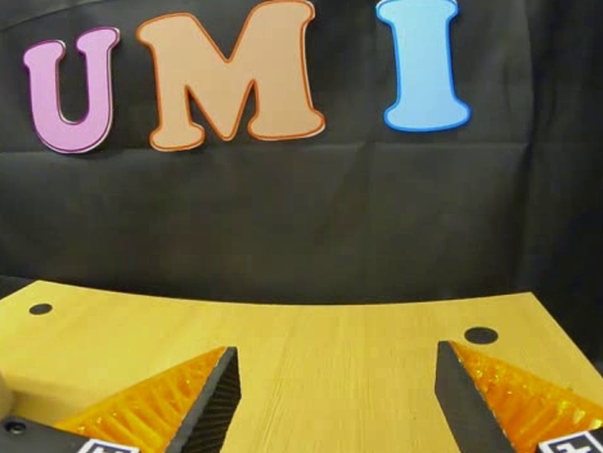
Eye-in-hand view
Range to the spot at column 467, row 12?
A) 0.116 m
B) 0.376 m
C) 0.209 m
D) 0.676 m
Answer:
D) 0.676 m
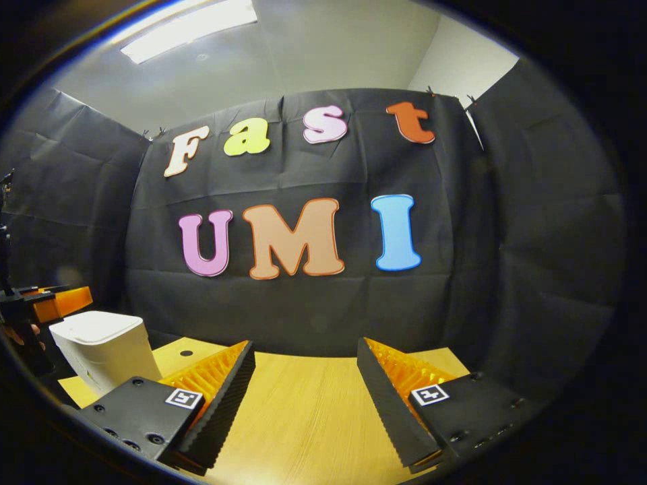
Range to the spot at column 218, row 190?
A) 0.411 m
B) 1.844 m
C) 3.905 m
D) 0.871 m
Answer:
D) 0.871 m
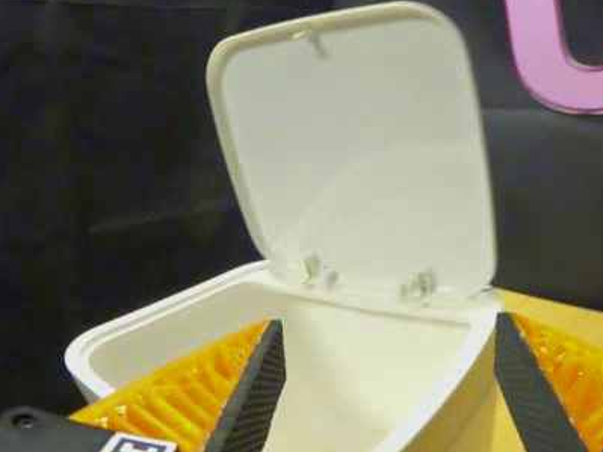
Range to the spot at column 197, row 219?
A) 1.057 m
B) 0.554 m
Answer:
A) 1.057 m
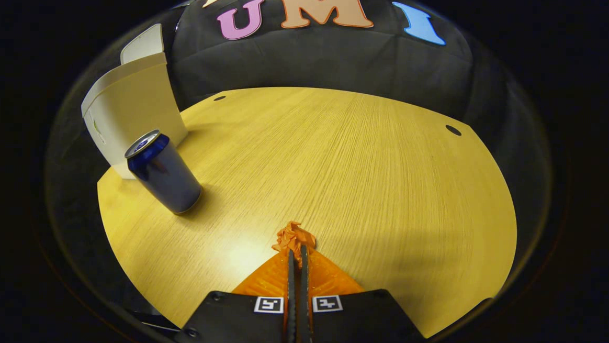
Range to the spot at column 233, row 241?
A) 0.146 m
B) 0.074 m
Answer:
A) 0.146 m
